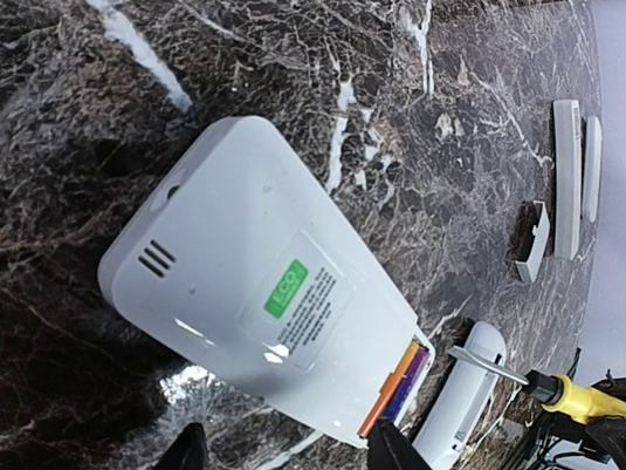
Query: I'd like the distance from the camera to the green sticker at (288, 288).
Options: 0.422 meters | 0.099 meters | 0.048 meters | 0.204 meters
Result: 0.099 meters
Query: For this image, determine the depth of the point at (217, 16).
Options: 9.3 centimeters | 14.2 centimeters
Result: 9.3 centimeters
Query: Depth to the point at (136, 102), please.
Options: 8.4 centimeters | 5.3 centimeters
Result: 8.4 centimeters
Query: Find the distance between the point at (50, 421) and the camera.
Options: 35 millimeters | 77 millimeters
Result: 77 millimeters
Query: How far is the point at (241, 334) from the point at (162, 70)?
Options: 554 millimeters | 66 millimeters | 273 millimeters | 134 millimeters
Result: 66 millimeters
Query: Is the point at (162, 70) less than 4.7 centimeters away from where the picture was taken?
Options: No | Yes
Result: No
